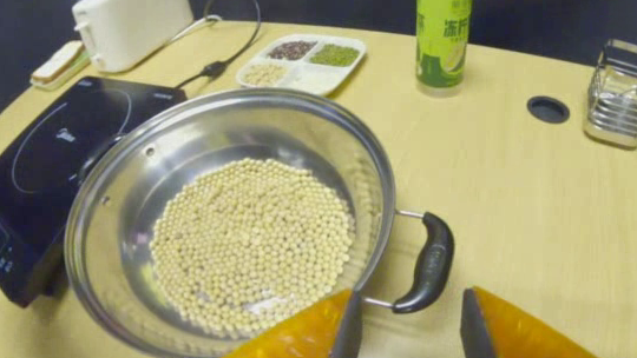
How far does the steel pot at [129, 189] lie from the point of view of this shot? Roughly is fine.
Roughly 33 cm

The spot at pixel [366, 327] vs the spot at pixel [157, 104]: is the first one farther from the camera? Reply YES or NO.
NO

What's the range from the camera to the spot at pixel [536, 86]? Roughly is fine.
Roughly 44 cm

What is the depth value of the spot at pixel [316, 265]? Roughly is fine.
Roughly 29 cm

Let me know the depth of the spot at pixel [582, 264]. Roughly is fine.
Roughly 26 cm

Answer this for the image: the spot at pixel [376, 347] closer to the camera than the spot at pixel [334, 105]? Reply YES or NO.
YES

